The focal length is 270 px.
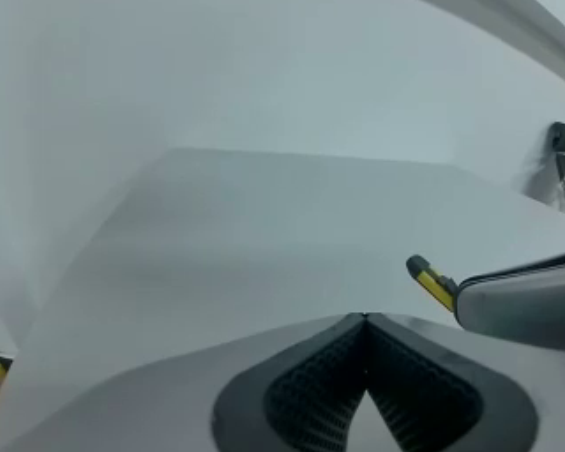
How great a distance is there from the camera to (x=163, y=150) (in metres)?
0.729

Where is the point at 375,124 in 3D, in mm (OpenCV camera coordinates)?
(286, -326, 774)

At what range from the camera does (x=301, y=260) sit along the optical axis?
0.314m

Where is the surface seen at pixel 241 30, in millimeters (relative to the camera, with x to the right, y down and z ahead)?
(-136, -497, 606)

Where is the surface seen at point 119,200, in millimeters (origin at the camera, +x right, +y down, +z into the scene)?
(-482, -63, 774)

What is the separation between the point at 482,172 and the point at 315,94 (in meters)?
0.837

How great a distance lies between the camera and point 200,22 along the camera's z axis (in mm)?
584

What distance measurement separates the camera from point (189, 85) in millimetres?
659

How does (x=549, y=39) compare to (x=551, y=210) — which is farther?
(x=549, y=39)

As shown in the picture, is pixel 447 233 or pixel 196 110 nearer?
pixel 447 233

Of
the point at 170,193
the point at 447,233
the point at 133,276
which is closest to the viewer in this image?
the point at 133,276

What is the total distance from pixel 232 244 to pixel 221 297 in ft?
0.304

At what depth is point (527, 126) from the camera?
85.6 cm

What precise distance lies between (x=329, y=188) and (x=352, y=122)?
0.352 meters

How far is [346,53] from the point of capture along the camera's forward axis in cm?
65.9

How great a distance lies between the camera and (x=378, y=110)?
75.1cm

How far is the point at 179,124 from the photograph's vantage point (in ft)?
2.307

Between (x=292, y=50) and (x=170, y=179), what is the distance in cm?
46.6

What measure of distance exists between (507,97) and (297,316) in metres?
1.232

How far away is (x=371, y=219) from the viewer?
41.5 cm

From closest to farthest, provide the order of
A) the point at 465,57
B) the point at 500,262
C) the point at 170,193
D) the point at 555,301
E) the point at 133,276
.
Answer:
1. the point at 555,301
2. the point at 133,276
3. the point at 500,262
4. the point at 170,193
5. the point at 465,57

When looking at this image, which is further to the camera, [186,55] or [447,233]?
[186,55]

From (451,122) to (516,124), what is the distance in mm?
437
